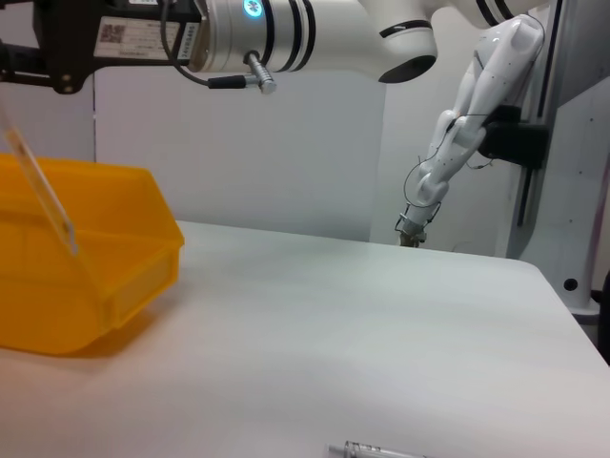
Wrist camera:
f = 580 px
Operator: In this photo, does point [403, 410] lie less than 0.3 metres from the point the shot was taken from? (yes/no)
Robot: No.
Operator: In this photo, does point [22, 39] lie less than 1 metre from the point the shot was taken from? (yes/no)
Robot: Yes.
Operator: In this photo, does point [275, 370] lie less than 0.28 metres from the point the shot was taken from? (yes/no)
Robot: No.
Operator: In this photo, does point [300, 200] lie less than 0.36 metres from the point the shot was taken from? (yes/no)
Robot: No.
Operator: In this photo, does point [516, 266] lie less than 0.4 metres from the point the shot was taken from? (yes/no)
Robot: No.
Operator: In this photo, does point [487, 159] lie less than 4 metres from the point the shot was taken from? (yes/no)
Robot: Yes.
